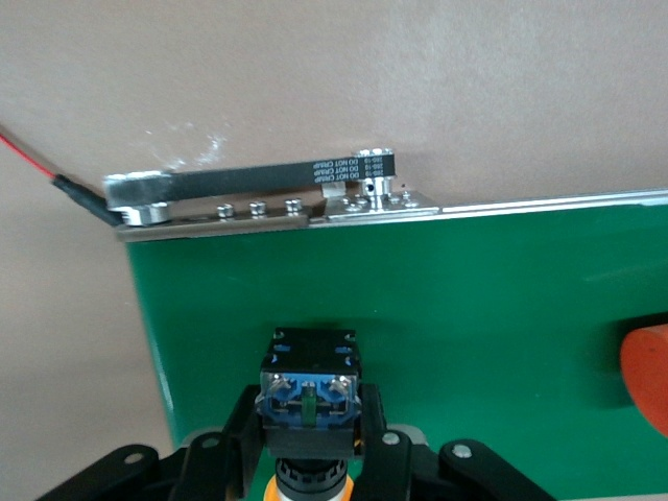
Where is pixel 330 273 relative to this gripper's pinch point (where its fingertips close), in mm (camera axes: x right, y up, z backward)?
(7, 54, -5)

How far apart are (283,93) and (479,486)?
0.20 m

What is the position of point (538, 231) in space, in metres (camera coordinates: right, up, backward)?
(0.083, 0.010, -0.166)

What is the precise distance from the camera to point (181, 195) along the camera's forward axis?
16.5 cm

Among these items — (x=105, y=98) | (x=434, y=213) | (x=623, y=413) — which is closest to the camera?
(x=434, y=213)

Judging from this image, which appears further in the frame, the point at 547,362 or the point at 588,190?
the point at 588,190

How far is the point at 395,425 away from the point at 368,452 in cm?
8.3

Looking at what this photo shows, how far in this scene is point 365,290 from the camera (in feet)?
0.56

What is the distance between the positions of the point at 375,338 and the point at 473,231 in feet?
0.20

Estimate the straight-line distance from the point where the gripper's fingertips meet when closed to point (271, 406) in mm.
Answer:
33

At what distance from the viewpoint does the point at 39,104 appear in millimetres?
213

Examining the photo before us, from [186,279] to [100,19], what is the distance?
14.5 cm

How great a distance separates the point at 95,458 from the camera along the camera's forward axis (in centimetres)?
27.5

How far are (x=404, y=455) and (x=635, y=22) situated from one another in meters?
0.24

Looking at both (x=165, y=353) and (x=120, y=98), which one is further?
(x=120, y=98)

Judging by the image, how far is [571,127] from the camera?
0.731 ft

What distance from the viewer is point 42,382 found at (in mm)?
258

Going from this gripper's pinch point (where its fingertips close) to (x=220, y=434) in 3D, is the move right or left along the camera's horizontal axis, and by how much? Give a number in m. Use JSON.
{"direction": "left", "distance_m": 0.024}

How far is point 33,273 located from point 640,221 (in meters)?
0.32

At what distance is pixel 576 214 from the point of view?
0.539 feet

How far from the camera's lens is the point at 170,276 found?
0.17 meters

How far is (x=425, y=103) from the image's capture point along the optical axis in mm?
217

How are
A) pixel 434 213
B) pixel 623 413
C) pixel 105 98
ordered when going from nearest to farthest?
pixel 434 213 < pixel 623 413 < pixel 105 98

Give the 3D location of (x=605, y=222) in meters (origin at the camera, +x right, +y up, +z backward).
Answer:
(0.111, 0.013, -0.165)

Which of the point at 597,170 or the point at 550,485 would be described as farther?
the point at 597,170

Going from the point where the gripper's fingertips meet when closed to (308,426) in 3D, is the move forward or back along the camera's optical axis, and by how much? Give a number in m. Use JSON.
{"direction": "back", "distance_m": 0.031}

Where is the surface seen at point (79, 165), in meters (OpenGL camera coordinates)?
(-0.142, 0.050, -0.222)
